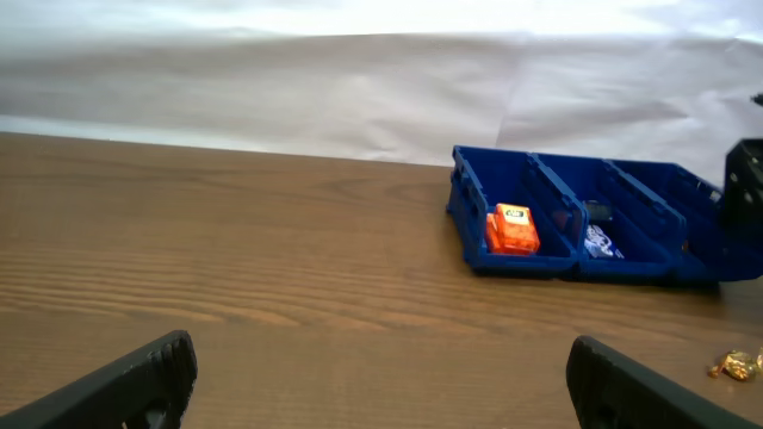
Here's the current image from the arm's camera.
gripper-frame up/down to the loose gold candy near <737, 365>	down: 173 millimeters
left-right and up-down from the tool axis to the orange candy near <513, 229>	right: 124 millimeters, down: 114 millimeters
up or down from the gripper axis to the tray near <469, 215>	down
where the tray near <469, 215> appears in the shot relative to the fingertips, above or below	above
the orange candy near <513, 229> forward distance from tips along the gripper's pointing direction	283 millimeters
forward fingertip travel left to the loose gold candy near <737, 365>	171 millimeters
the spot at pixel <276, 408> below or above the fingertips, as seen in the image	below
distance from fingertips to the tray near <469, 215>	328 millimeters
